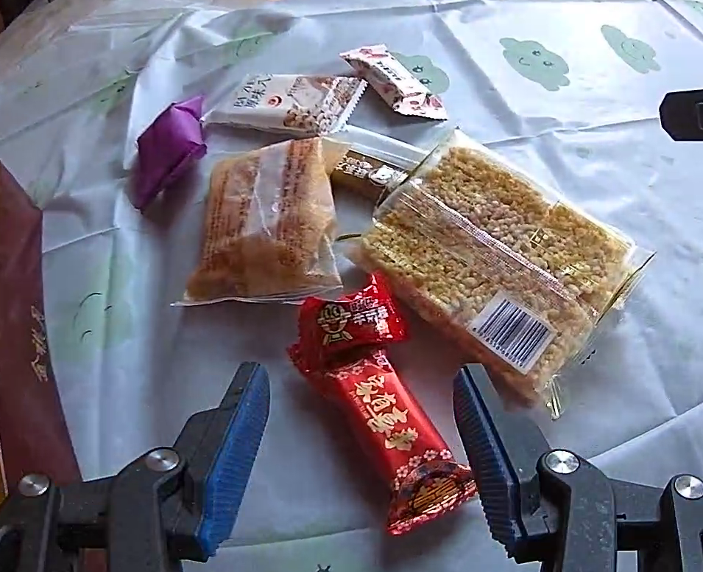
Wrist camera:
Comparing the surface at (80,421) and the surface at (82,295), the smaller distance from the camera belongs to the surface at (80,421).
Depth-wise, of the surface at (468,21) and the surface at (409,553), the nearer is the surface at (409,553).
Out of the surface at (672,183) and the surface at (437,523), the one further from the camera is the surface at (672,183).
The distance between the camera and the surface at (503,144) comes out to 23.2 cm.
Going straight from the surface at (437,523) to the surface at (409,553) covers 1.5 cm.
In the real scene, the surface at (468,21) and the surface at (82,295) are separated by 33.0 cm, point to point.
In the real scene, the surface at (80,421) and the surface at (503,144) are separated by 26.0 cm, point to point.
